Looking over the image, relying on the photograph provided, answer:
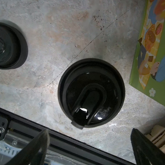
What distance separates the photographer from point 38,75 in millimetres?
236

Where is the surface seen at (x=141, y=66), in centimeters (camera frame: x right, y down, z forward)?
(11.7, -3.0, 17.7)

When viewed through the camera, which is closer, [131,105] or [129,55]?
[129,55]

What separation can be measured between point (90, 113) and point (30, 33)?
211 millimetres

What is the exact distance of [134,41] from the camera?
20.4cm

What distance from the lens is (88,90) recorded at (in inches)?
4.26

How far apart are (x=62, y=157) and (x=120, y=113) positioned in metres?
0.206

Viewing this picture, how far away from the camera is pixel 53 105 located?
0.251m

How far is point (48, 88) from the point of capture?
242 mm

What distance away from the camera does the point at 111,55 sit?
214mm

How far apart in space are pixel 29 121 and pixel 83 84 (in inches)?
9.17

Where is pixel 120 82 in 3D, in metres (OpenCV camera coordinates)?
(0.046, -0.001, 0.112)

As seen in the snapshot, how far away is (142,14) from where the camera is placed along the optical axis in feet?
0.628

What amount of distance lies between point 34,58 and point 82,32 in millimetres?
126

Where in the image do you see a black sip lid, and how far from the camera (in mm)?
(91, 92), 108 mm

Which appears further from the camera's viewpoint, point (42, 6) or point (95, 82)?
point (42, 6)

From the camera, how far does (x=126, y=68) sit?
218 mm

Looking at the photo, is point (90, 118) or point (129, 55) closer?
point (90, 118)
